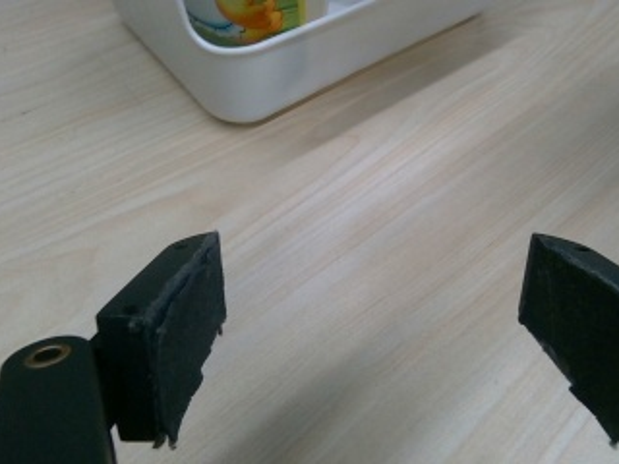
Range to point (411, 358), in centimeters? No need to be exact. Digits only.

16

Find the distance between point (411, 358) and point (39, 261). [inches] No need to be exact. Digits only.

6

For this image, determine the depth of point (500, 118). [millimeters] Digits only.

230

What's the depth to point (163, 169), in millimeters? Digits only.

201

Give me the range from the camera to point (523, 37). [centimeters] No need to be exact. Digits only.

27

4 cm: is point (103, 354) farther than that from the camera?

yes

